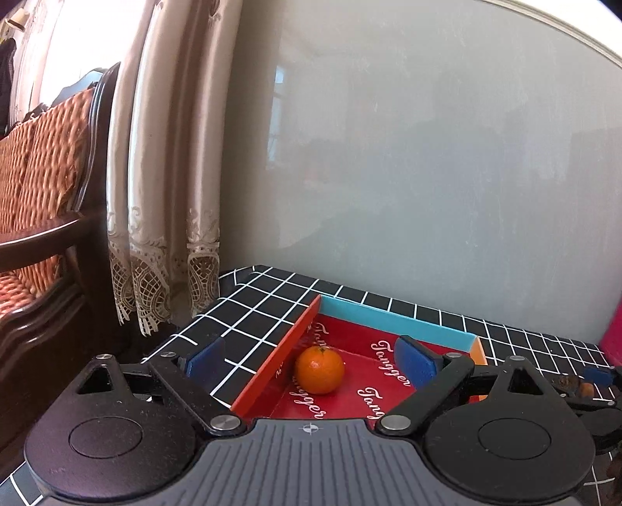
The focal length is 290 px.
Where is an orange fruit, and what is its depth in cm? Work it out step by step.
Position in the image: (318, 369)
Edges: (294, 367), (343, 373)
Apparent span = sqrt((343 - 294)^2 + (373 - 367)^2) = 49 px
Physical span ≈ 4.0 cm
Distance from the camera = focal length * physical span / apparent span = 290 * 4.0 / 49 = 23.7 cm
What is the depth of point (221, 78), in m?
0.367
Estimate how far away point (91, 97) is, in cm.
39.1
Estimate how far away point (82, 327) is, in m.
0.448
